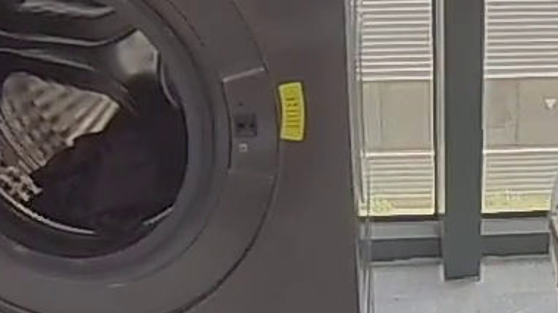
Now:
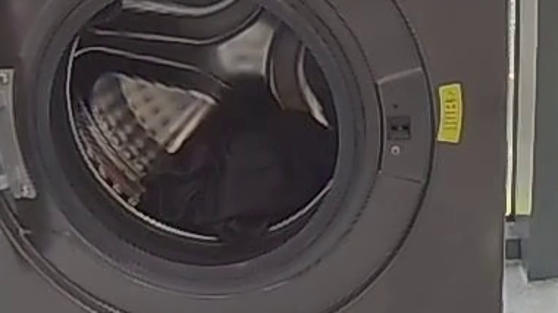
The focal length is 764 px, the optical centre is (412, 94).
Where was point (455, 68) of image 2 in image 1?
[294, 67]
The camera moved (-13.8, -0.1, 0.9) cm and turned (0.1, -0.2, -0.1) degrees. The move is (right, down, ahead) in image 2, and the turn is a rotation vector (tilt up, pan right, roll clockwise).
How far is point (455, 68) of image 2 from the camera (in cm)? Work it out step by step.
Same point in image 1: (294, 67)
Lens distortion: small
With the camera's turn undone = (294, 67) rotated by (-0.1, 0.2, 0.1) degrees = (297, 68)
Shift in x = 297 - 455 = -158 px
Pixels from centre = 297 - 412 = -115 px
Depth = (focal length * move right - pixels from centre * move ahead) / shift = (764 * (-13.8) - (-115) * 0.9) / (-158) = (-10543.2 - (-103.5)) / (-158) = -10439.7 / (-158) = 66.1 cm
